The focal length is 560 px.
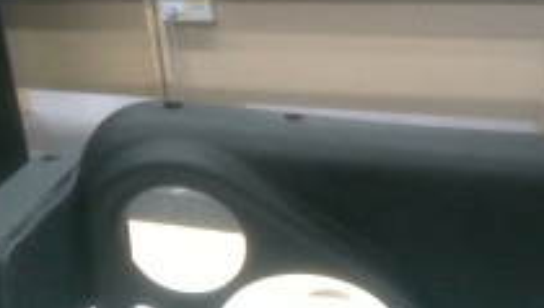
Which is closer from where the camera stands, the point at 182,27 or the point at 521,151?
the point at 521,151

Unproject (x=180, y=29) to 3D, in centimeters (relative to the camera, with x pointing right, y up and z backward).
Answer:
(-28.3, 38.4, -172.3)

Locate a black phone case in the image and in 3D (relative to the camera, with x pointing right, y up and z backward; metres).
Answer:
(351, 273), at (0.011, -0.017, -0.082)

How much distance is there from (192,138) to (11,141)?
5.107 ft

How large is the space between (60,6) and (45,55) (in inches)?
7.83

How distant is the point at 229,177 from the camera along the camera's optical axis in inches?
3.16

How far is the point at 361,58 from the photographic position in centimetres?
160.9

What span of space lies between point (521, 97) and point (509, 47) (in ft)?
0.484

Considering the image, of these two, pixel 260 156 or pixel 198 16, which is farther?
pixel 198 16

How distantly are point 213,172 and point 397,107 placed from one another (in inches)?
63.83

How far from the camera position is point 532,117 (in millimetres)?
1554

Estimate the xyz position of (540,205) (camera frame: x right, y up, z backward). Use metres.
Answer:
(0.037, -0.007, -0.078)

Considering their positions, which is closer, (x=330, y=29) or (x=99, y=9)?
(x=330, y=29)

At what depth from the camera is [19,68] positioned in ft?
6.474

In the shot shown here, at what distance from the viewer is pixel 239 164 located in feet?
0.263

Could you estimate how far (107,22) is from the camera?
5.844ft

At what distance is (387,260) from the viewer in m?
0.082

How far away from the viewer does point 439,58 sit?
5.082 ft
